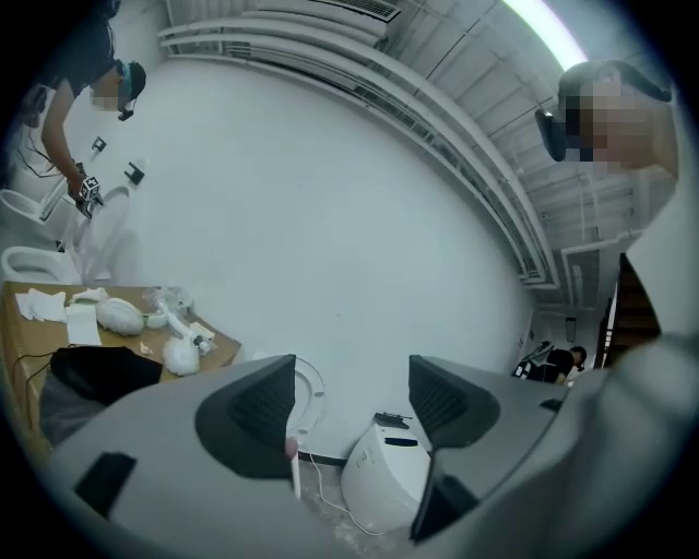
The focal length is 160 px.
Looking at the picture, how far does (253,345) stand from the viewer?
29.18 inches

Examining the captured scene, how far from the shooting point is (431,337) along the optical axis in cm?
107.4

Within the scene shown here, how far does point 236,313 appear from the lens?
2.383ft

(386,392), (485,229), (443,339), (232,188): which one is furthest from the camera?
(485,229)

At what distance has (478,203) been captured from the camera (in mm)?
1362

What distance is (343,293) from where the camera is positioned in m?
0.90

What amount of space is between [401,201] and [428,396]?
1.21 metres

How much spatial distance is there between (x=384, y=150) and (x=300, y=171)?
0.69 meters

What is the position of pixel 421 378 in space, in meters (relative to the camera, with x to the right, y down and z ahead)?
(0.037, 0.052, 0.075)

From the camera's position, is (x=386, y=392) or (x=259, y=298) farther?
(x=386, y=392)

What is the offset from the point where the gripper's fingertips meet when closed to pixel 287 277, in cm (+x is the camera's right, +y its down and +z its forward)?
(-33.2, -5.8, 70.7)

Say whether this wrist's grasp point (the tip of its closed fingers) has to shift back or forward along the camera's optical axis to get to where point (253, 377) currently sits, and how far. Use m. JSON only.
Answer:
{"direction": "back", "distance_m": 0.052}

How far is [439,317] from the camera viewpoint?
3.625ft

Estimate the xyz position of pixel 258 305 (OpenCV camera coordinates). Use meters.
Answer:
(-0.466, 0.133, 0.764)

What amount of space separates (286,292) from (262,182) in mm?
638

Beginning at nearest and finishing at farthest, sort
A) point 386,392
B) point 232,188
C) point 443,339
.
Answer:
1. point 232,188
2. point 386,392
3. point 443,339

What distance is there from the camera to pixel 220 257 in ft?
2.35

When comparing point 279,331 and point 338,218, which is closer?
point 279,331

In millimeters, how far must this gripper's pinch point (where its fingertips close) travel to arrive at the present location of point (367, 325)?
857

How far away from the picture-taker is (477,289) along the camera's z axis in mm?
1274

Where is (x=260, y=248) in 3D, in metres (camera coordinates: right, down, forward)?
(-0.465, -0.158, 0.782)

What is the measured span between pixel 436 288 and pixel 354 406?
0.97 metres

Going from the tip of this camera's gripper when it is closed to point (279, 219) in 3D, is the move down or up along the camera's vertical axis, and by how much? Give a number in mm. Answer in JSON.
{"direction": "up", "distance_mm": 370}

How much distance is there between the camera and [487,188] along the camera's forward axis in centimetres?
110.9

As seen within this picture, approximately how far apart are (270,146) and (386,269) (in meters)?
1.07

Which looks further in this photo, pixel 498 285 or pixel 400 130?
pixel 498 285

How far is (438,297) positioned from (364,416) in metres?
0.97
